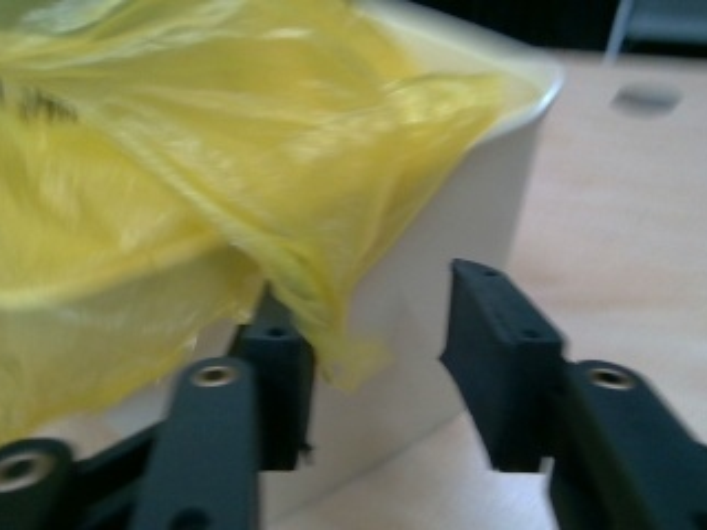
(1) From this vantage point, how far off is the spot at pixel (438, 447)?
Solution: 20.7 cm
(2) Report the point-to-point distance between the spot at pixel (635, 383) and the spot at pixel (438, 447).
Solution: 15.4 cm
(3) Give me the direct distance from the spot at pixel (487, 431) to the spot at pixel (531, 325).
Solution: 1.9 cm
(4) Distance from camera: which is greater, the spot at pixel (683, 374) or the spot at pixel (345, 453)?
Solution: The spot at pixel (683, 374)
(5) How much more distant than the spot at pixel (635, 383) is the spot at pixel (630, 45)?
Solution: 170.4 cm
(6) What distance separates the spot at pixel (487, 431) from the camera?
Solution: 7.9 cm
